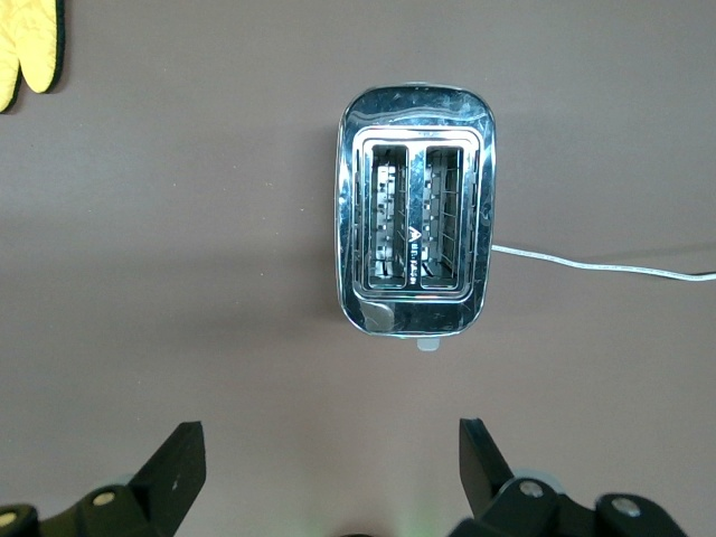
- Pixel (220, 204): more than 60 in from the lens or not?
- No.
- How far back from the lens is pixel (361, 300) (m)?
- Around 0.44 m.
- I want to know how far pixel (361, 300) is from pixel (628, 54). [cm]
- Around 47 cm.
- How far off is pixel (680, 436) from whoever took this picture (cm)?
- Around 64 cm.
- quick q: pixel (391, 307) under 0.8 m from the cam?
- Yes.
